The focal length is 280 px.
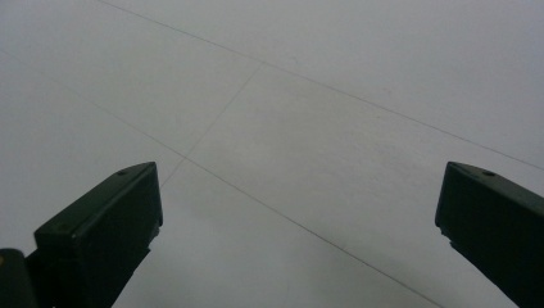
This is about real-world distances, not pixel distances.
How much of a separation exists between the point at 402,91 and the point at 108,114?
0.677ft

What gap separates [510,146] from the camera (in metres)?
0.160

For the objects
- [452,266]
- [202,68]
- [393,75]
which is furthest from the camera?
[202,68]

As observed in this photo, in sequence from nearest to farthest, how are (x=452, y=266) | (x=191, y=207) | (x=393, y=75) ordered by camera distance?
(x=452, y=266) < (x=191, y=207) < (x=393, y=75)

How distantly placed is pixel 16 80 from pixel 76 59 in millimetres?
51

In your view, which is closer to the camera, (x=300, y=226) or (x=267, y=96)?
(x=300, y=226)

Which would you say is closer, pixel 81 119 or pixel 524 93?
pixel 524 93

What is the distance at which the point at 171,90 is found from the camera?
0.205m

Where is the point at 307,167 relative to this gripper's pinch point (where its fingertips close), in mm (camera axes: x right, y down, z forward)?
(13, -1, 53)

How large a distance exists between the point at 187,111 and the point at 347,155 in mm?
112

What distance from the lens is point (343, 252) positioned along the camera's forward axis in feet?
0.465

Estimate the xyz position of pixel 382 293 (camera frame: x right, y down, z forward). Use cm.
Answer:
(5.3, 6.6, 13.1)

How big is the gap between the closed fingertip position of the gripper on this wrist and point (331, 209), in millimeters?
52

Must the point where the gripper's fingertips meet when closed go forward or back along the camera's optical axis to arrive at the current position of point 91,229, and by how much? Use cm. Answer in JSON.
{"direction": "back", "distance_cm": 5.4}

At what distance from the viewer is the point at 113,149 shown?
0.186 metres

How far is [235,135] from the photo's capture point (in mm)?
181

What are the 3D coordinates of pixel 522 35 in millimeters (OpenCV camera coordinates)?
(181, -86, 199)

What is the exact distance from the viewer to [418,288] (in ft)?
0.430

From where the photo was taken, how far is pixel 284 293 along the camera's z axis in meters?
0.135

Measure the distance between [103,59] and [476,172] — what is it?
26.3 centimetres

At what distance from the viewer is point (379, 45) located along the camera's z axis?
0.677 ft

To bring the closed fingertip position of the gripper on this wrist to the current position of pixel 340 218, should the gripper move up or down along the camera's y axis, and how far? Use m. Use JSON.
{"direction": "down", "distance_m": 0.026}

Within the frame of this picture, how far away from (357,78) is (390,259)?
11.9 cm

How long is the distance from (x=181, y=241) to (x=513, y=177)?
0.186m

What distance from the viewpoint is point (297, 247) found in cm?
14.5

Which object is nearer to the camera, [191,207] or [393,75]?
[191,207]

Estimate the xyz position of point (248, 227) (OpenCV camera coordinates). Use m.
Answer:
(-0.012, 0.040, 0.152)
